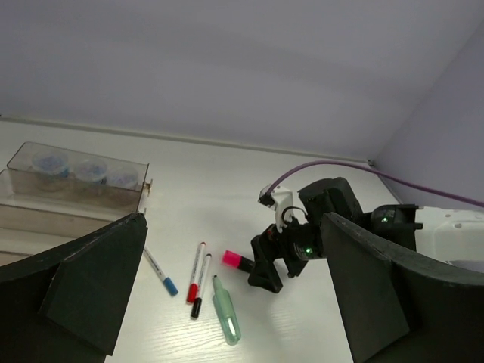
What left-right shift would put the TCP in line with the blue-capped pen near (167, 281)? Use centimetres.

Left: 12 cm.

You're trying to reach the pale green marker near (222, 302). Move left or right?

Left.

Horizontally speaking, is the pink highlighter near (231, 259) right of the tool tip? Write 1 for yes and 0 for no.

0

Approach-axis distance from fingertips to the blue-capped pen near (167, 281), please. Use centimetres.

About 11 cm.

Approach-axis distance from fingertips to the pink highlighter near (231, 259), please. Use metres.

About 0.16 m.

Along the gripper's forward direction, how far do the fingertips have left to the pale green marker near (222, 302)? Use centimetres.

About 8 cm.

